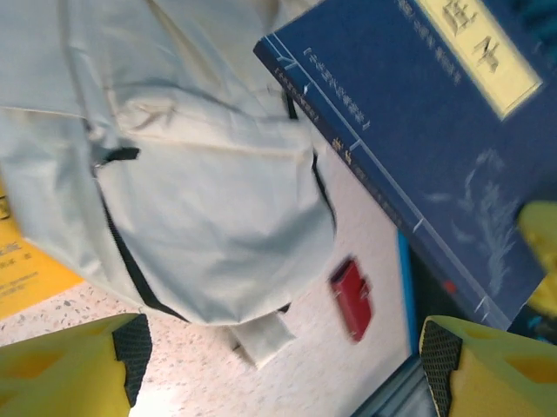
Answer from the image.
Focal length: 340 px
Someone sharing the camera's viewpoint is told to glance toward the yellow book @ column 31, row 277. With 12 o'clock straight ahead, should they glance nearer 9 o'clock or 3 o'clock?
9 o'clock

Viewed from the camera, which direction does the blue book @ column 430, row 93 move if it trades places with the yellow book @ column 31, row 277: right or left?
left

Splitting the image down the middle and listing items per half, on which half's list, left or right, does the blue book @ column 430, row 93 not appear?
left

If the photo is revealed on screen with a downward wipe, which of the yellow book @ column 31, row 277 or the blue book @ column 430, row 93 shows up first?
the blue book

